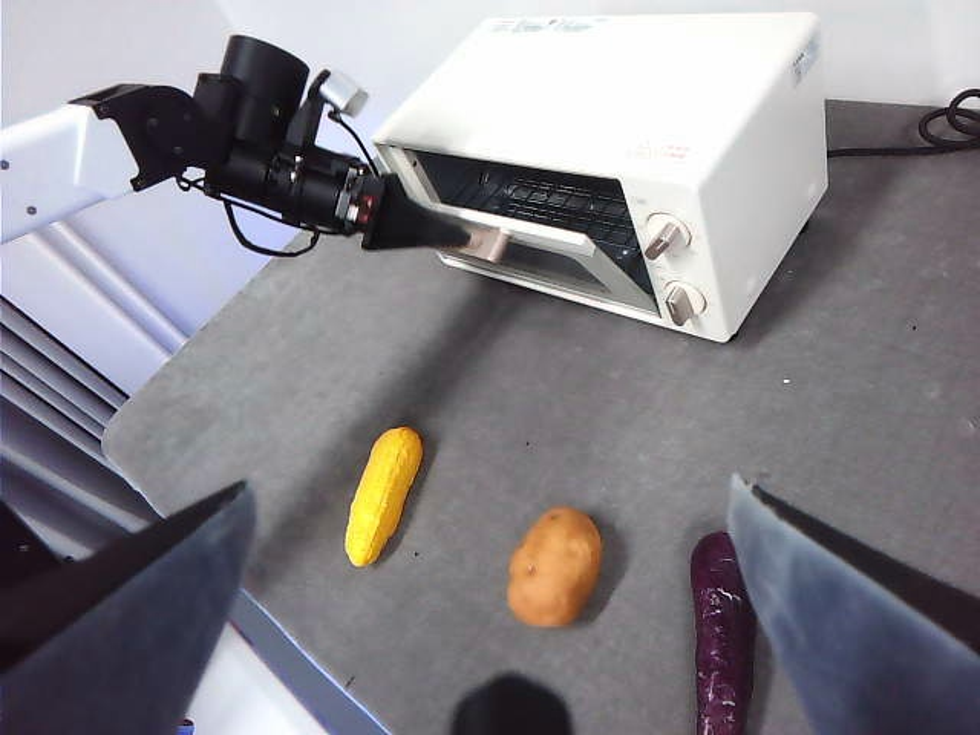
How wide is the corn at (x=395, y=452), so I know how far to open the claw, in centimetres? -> around 4.3 centimetres
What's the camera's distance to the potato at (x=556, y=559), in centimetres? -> around 9.7 centimetres
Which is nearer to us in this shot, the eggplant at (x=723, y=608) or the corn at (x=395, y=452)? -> the eggplant
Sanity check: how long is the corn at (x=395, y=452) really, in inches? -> around 5.2 inches
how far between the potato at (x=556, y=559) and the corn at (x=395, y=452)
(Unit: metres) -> around 0.558 metres
